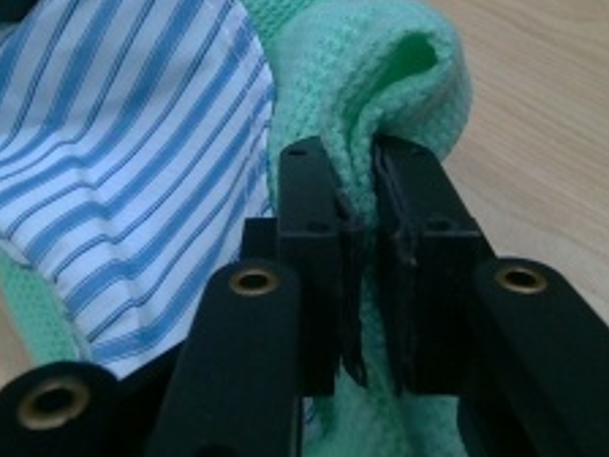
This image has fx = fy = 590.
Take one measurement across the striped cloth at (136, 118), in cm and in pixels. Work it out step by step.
Real span ≈ 6.9 cm
Edge pixels: (12, 256), (240, 3)
Apparent span = √((240 - 12)² + (256 - 3)²) = 341 px
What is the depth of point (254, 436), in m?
0.048
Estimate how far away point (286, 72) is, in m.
0.122
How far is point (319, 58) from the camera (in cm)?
10.8
